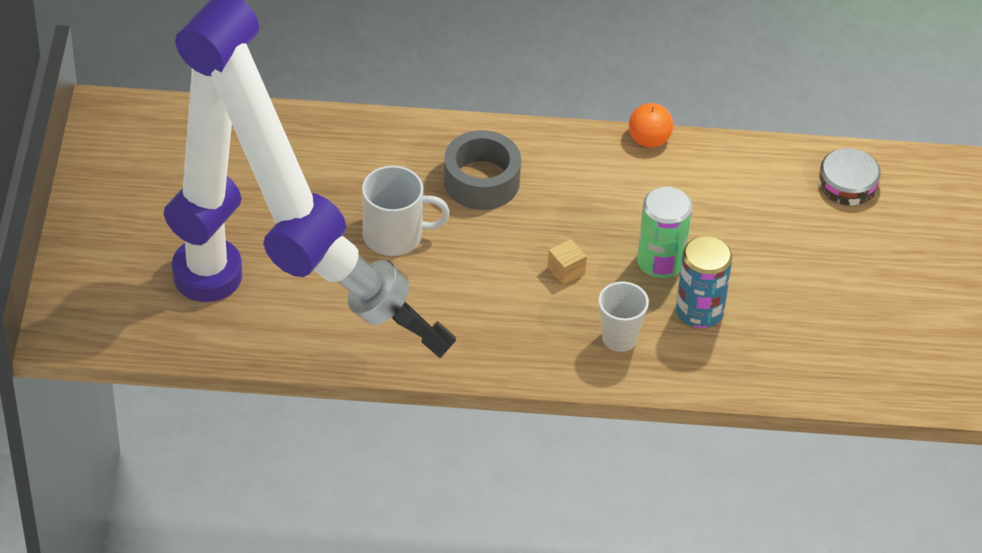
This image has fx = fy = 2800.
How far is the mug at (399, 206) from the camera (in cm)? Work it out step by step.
True span ~ 11.1 cm
Opposite edges: (365, 241), (422, 184)
Span in pixels = sqrt((422 - 365)**2 + (241 - 184)**2) = 81 px
Distance from the camera = focal length * true span / span in pixels = 2800 * 11.1 / 81 = 383.7 cm
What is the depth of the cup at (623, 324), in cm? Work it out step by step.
True span ~ 9.2 cm
Opposite edges: (623, 282), (623, 351)
Span in pixels = 351 - 282 = 69 px
Distance from the camera = focal length * true span / span in pixels = 2800 * 9.2 / 69 = 373.3 cm
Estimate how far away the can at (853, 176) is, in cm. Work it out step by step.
True span ~ 8.5 cm
Opposite edges: (819, 170), (879, 182)
Span in pixels = sqrt((879 - 819)**2 + (182 - 170)**2) = 61 px
Distance from the camera = focal length * true span / span in pixels = 2800 * 8.5 / 61 = 390.2 cm
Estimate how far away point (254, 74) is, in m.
3.42
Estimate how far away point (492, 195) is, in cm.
388.8
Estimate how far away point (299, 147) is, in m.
3.97
